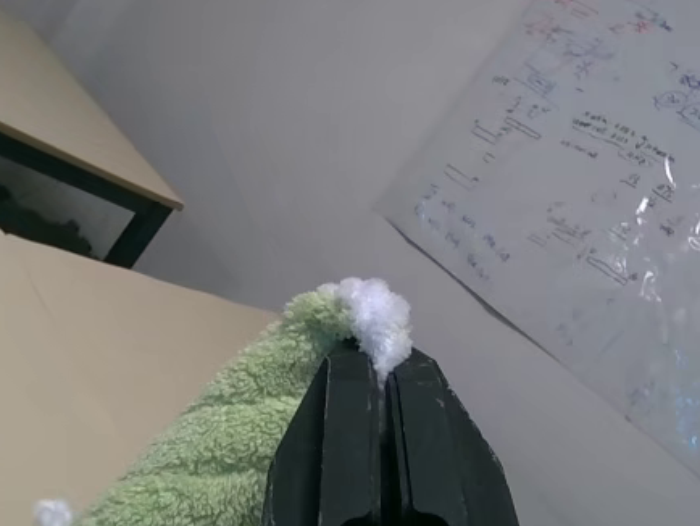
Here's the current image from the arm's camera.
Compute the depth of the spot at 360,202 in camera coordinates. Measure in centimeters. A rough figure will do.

177 centimeters

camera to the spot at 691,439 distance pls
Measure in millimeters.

1245 millimeters

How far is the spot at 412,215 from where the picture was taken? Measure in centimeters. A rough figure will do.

169 centimeters

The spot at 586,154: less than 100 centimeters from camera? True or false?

False

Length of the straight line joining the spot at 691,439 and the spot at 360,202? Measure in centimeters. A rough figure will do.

96 centimeters

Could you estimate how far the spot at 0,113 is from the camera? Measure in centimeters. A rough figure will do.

113 centimeters

